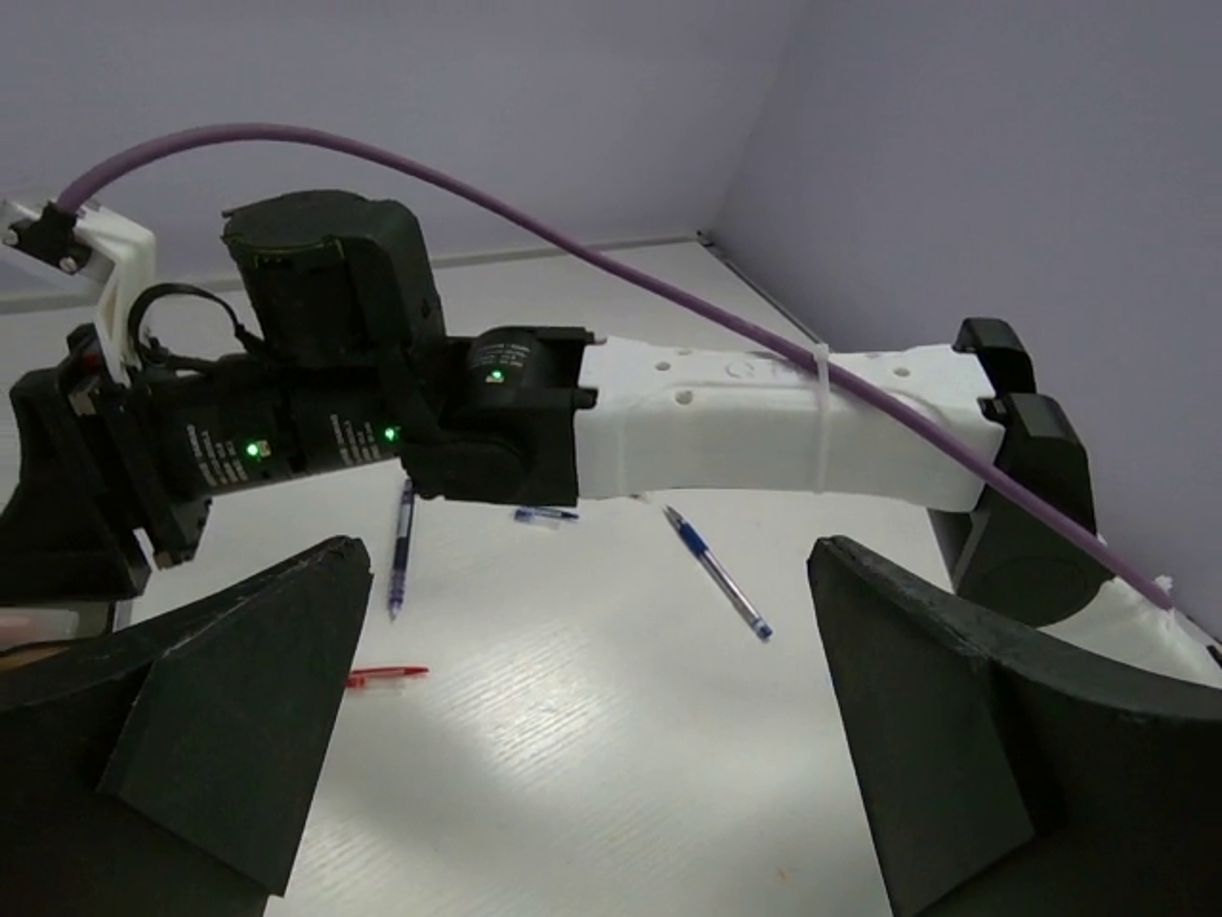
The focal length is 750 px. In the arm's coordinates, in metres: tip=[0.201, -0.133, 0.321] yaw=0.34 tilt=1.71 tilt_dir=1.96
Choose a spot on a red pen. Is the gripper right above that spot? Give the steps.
Red pen: pixel (388, 675)
Spot straight below the gripper: below the image
Offset right in the image ≈ -0.044 m
Offset up in the image ≈ 0.150 m
Image right, in the arm's axes = (cos(yaw), sin(yaw)) = (cos(0.34), sin(0.34)) = (0.943, 0.333)
Image up, in the arm's axes = (-sin(yaw), cos(yaw)) = (-0.333, 0.943)
Move = offset right · image right + offset up · image up = -0.044 · (0.943, 0.333) + 0.150 · (-0.333, 0.943) = (-0.091, 0.127) m
New position = tip + move = (0.201, -0.133) + (-0.091, 0.127) = (0.110, -0.006) m
Distance to move = √((-0.091)² + 0.127²) = 0.156 m
Lined up (within 0.02 m)? 0.156 ≥ 0.02, so no
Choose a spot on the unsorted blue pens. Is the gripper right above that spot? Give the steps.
Unsorted blue pens: pixel (403, 545)
Spot straight below the gripper: below the image
Offset right in the image ≈ -0.056 m
Offset up in the image ≈ 0.247 m
Image right, in the arm's axes = (cos(yaw), sin(yaw)) = (cos(0.34), sin(0.34)) = (0.943, 0.333)
Image up, in the arm's axes = (-sin(yaw), cos(yaw)) = (-0.333, 0.943)
Move = offset right · image right + offset up · image up = -0.056 · (0.943, 0.333) + 0.247 · (-0.333, 0.943) = (-0.135, 0.214) m
New position = tip + move = (0.201, -0.133) + (-0.135, 0.214) = (0.066, 0.081) m
Distance to move = √((-0.135)² + 0.214²) = 0.253 m
Lined up (within 0.02 m)? 0.253 ≥ 0.02, so no
